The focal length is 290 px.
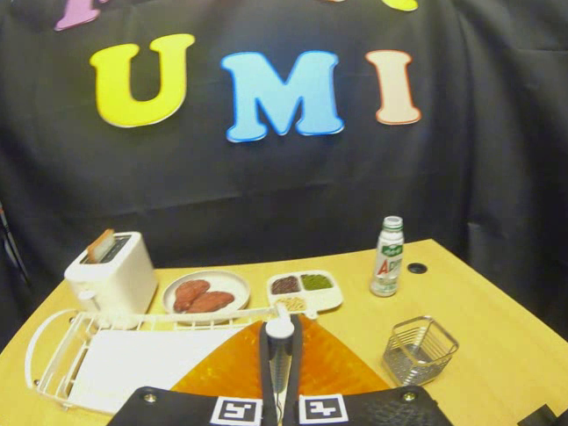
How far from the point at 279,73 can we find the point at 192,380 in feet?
2.765

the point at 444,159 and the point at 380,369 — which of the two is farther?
the point at 444,159

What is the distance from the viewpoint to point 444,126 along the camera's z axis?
2.878 feet

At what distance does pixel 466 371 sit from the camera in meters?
0.319

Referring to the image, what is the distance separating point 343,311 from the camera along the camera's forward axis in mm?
540

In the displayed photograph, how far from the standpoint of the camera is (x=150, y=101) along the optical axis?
2.259 ft

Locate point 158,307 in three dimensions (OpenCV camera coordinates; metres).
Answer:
(-0.273, 0.238, 0.555)

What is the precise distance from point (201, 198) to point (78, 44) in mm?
733

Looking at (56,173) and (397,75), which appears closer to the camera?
(56,173)

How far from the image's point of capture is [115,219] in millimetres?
747

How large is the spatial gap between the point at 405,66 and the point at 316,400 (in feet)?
3.433

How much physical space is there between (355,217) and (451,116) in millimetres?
569

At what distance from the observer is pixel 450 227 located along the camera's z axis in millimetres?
987

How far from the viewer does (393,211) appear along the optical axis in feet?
3.027

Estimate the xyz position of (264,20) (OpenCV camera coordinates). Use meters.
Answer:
(-0.058, -0.662, 0.678)

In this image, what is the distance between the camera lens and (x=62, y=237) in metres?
0.719

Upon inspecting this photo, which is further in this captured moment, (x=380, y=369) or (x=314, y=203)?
(x=314, y=203)

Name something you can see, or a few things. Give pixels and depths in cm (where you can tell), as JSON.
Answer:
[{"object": "spoon", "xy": [280, 328], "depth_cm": 12.1}, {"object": "orange plate", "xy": [330, 369]}, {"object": "dish rack", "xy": [53, 355]}, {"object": "small bottle", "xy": [387, 256], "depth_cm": 53.1}, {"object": "wire basket", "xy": [419, 350]}, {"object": "divided tray", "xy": [305, 290], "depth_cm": 59.4}]
